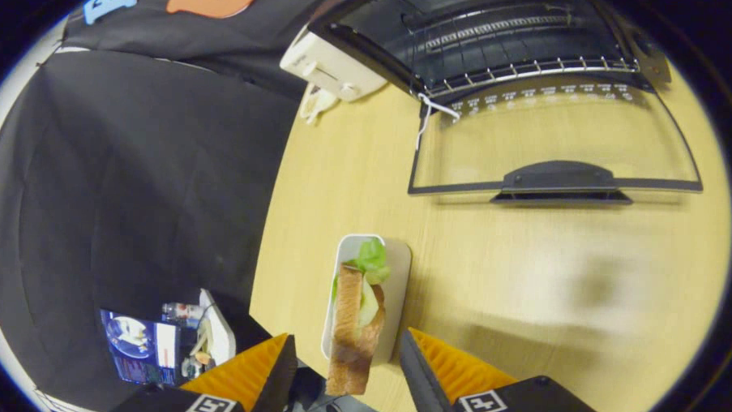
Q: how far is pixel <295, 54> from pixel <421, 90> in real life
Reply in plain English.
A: In the real scene, pixel <421, 90> and pixel <295, 54> are separated by 18.0 cm, point to point.
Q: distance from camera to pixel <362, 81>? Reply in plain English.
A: The camera is separated from pixel <362, 81> by 35.4 cm.
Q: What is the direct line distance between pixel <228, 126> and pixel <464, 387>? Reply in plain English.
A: The distance of pixel <228, 126> from pixel <464, 387> is about 103.5 cm.
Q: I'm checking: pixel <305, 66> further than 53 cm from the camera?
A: no
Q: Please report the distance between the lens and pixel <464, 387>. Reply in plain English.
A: The camera sees pixel <464, 387> at a depth of 6.7 cm.
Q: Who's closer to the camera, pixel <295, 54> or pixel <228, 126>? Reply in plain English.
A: From the camera's viewpoint, the closer of pixel <295, 54> and pixel <228, 126> is pixel <295, 54>.
